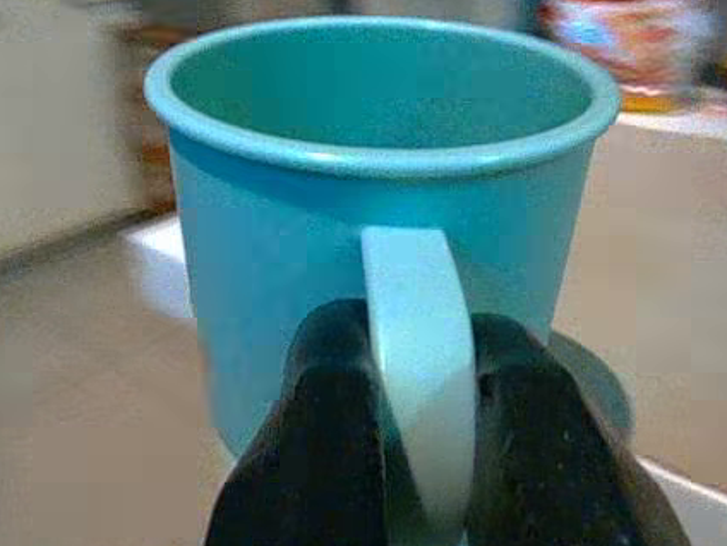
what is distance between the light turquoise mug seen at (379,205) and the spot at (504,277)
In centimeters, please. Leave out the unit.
3.1
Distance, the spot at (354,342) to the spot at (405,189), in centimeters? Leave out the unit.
2.6
